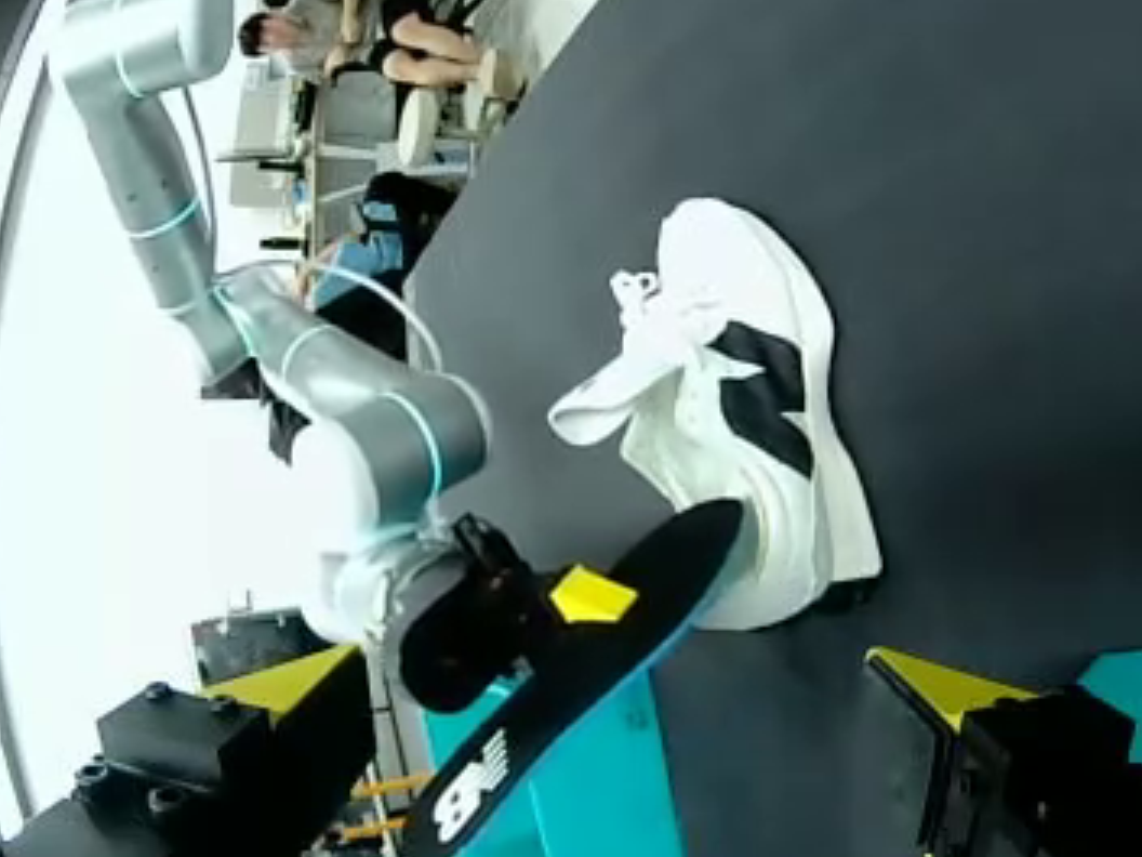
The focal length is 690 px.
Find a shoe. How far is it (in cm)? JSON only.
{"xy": [712, 387], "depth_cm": 39.1}
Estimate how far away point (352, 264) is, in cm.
217.6
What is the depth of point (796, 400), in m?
0.401
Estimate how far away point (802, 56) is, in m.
0.422
